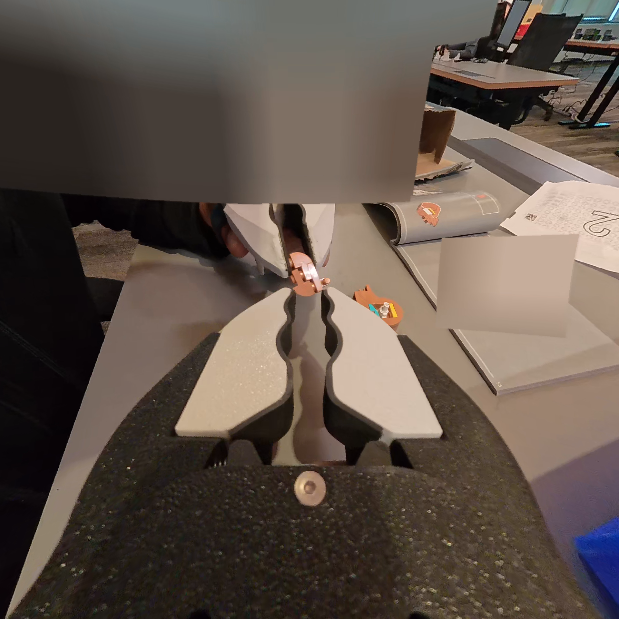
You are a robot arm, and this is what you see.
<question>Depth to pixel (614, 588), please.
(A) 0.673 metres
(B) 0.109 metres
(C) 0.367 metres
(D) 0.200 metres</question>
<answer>B</answer>
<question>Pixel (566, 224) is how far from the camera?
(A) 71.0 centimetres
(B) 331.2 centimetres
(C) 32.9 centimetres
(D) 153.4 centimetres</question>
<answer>C</answer>
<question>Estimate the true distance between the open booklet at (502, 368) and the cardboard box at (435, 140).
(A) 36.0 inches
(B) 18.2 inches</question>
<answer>B</answer>
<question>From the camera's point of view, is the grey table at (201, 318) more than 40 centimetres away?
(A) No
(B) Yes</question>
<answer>A</answer>
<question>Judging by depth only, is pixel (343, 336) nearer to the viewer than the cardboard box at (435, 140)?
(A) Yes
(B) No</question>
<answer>A</answer>
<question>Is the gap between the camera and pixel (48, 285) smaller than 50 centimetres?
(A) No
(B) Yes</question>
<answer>B</answer>
